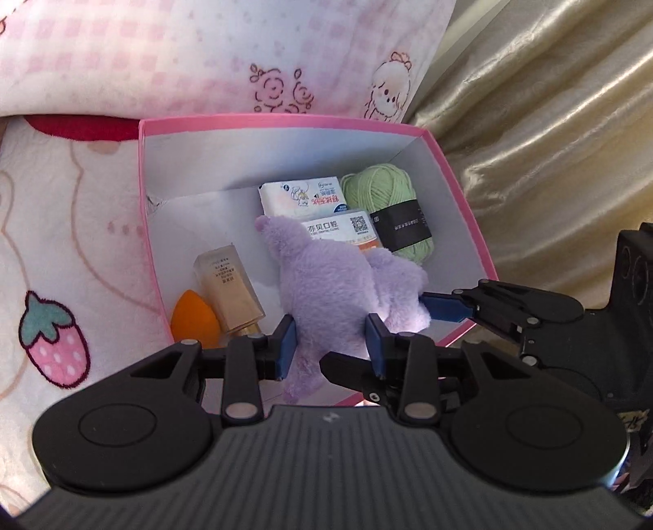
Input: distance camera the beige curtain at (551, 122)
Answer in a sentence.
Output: In camera coordinates, the beige curtain at (551, 122) has a depth of 15.0 in.
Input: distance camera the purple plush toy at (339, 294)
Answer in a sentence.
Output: In camera coordinates, the purple plush toy at (339, 294) has a depth of 5.7 in.
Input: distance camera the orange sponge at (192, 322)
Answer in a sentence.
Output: In camera coordinates, the orange sponge at (192, 322) has a depth of 7.8 in.
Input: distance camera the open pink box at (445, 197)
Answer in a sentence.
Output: In camera coordinates, the open pink box at (445, 197) has a depth of 11.8 in.
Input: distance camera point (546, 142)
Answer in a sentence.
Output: In camera coordinates, point (546, 142) has a depth of 16.3 in.
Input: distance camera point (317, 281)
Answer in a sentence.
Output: In camera coordinates, point (317, 281) has a depth of 5.7 in.
